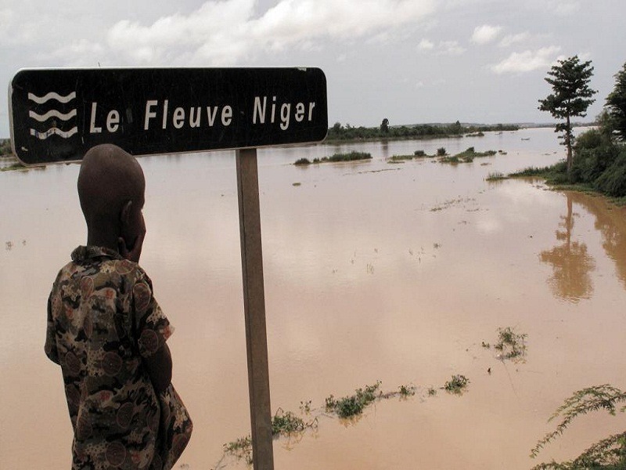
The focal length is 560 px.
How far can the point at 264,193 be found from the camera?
1973cm

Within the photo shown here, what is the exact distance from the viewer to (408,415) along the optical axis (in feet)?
13.5

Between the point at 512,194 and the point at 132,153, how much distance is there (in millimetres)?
16860

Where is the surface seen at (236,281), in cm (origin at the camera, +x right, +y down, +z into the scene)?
(-112, 68, 826)

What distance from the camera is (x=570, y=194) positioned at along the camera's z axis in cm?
1669

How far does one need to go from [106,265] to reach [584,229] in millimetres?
11885

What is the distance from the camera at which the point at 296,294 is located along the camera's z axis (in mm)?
7516

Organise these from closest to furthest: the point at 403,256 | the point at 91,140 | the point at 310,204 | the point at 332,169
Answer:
the point at 91,140, the point at 403,256, the point at 310,204, the point at 332,169

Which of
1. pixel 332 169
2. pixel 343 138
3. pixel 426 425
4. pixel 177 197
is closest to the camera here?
pixel 426 425

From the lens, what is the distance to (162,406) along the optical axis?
4.05ft

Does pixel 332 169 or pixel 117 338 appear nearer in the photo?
pixel 117 338

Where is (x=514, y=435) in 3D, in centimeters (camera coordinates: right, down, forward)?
(135, 134, 378)

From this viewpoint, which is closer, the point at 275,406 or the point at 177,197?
the point at 275,406

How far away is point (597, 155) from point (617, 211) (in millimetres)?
4763

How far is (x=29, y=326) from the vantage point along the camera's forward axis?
684cm

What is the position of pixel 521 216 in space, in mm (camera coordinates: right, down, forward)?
(4828, -426, 13078)

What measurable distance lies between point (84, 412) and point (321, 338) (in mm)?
4817

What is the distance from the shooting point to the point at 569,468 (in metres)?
2.37

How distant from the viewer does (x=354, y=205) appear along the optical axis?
16.0 meters

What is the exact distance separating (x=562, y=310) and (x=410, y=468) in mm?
3623

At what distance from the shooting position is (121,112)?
1466mm

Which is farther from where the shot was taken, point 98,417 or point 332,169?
point 332,169

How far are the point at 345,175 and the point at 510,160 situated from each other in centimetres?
1173
